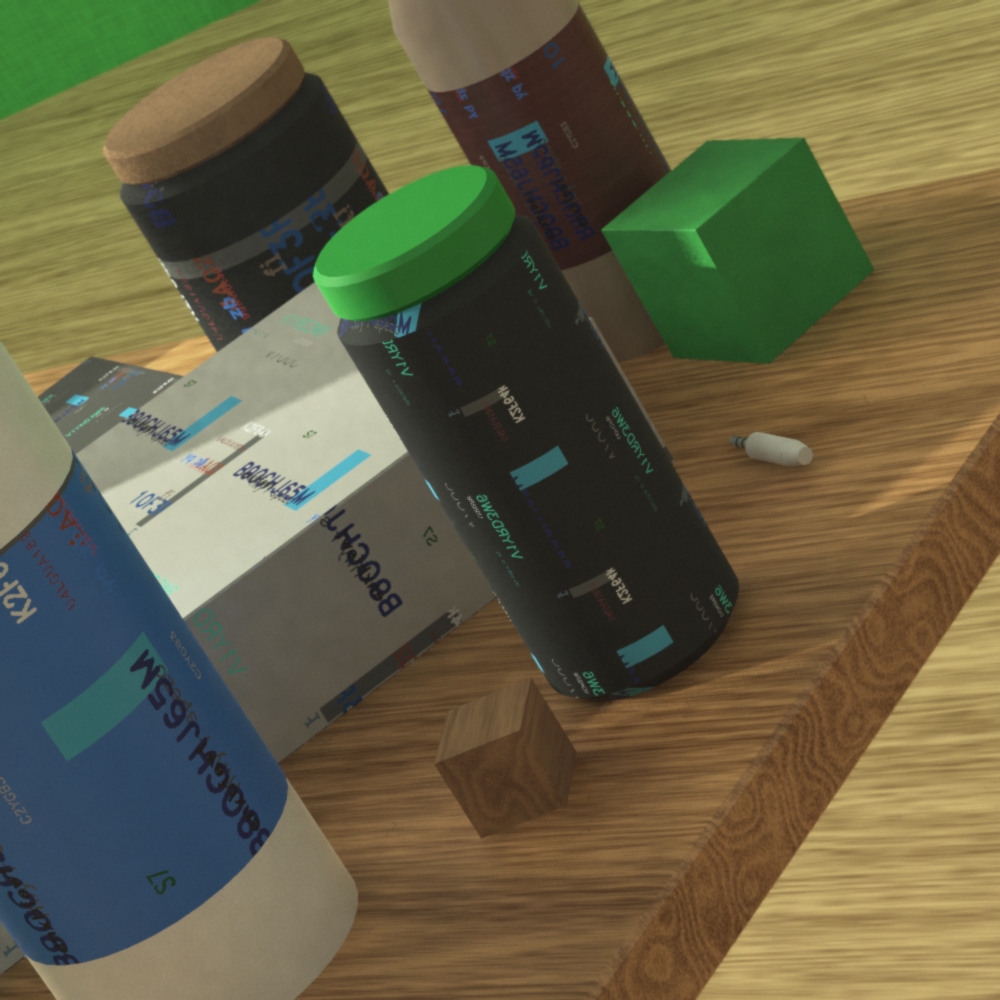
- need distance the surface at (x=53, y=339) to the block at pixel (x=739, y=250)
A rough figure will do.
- 302 cm
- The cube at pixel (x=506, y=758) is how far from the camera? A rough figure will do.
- 97 cm
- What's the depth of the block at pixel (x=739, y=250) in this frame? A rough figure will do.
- 115 cm
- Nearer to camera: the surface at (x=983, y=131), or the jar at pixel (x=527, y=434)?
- the jar at pixel (x=527, y=434)
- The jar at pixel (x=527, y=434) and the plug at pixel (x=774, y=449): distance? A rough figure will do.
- 14 cm
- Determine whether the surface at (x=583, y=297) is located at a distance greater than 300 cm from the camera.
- no
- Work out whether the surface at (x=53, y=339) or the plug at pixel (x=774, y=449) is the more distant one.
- the surface at (x=53, y=339)
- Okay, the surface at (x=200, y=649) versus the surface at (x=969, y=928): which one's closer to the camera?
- the surface at (x=200, y=649)
